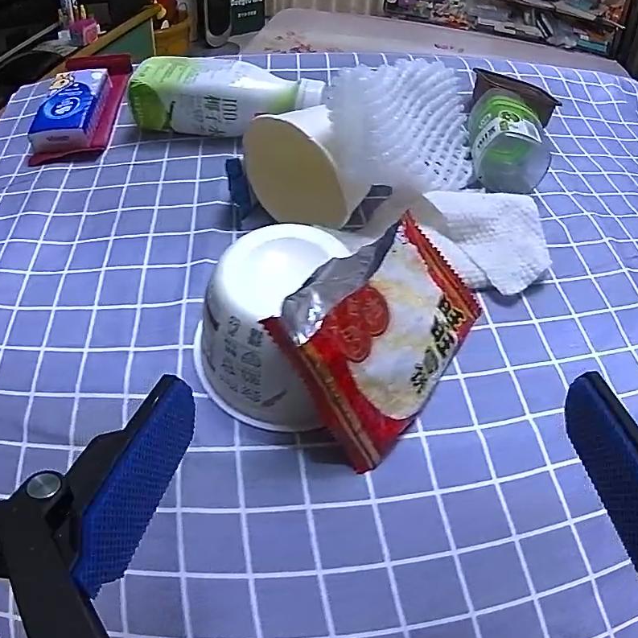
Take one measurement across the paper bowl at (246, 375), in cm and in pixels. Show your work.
Physical size ≈ 8.8 cm
Opposite edges: (251, 425), (283, 225)
Apparent size = √((283 - 251)² + (425 - 225)²) = 203 px
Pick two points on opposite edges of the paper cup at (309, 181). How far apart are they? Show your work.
Physical size ≈ 7.2 cm
Opposite edges: (269, 115), (336, 227)
Apparent size = √((336 - 269)² + (227 - 115)²) = 131 px
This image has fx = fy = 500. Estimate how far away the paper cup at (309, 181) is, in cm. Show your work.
Distance from the camera = focal length × physical size / apparent size = 500 × 7.2 / 131 = 27.5 cm
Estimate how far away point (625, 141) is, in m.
0.418
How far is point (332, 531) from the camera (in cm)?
16.9
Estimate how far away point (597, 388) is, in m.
0.095
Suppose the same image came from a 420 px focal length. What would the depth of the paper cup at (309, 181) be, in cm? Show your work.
Distance from the camera = focal length × physical size / apparent size = 420 × 7.2 / 131 = 23.1 cm
